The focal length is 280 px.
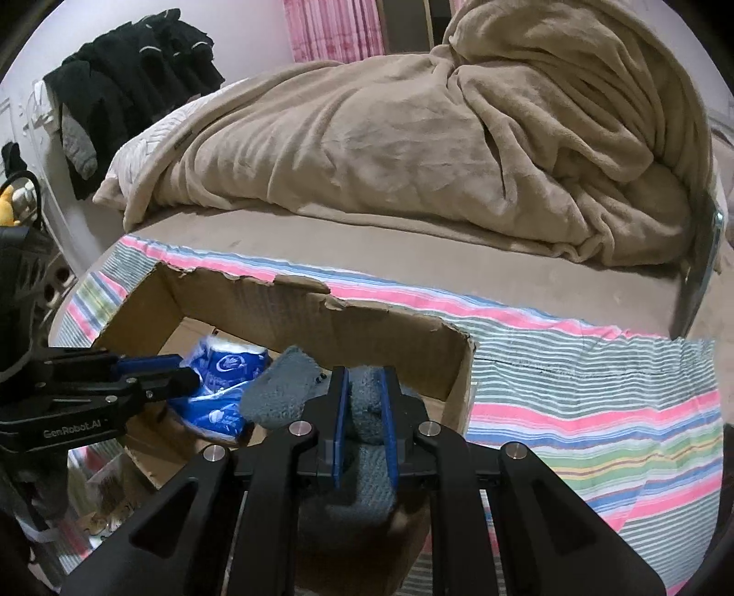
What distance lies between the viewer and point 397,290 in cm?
22.6

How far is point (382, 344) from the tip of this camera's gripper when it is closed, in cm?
2.3

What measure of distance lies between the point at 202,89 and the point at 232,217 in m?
1.441

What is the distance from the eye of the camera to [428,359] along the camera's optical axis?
13.9 cm

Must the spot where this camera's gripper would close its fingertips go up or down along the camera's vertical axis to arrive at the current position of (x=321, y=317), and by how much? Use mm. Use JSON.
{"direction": "up", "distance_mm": 27}

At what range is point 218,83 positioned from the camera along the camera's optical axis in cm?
115.9

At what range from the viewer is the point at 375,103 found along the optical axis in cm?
29.6

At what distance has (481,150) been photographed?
263 mm

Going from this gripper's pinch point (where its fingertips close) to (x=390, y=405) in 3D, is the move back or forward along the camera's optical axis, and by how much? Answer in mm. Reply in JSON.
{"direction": "back", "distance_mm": 38}

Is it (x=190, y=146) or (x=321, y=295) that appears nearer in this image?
(x=321, y=295)

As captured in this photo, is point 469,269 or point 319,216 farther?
point 319,216

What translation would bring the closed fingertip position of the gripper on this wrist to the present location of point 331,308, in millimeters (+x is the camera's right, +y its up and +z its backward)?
(-17, 32, -14)

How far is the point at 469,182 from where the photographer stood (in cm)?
27.6

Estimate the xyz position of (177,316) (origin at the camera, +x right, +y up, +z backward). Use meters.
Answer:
(-0.177, -0.016, -0.229)

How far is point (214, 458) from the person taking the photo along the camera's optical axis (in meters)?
0.061

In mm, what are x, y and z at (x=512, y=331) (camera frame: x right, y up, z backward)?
(110, -23, -187)

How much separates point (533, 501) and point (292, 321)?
0.150m

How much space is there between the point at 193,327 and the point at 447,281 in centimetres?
25.1

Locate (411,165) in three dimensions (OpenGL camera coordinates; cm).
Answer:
(5.6, 15.5, -29.5)

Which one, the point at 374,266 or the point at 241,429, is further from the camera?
the point at 374,266

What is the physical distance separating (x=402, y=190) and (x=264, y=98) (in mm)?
402

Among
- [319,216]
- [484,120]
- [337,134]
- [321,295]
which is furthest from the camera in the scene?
[319,216]

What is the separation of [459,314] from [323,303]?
110mm

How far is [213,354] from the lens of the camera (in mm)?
184

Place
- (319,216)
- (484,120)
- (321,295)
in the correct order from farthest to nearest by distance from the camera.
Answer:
(319,216)
(484,120)
(321,295)

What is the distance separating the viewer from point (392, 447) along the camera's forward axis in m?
0.072

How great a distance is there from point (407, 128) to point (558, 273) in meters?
0.243
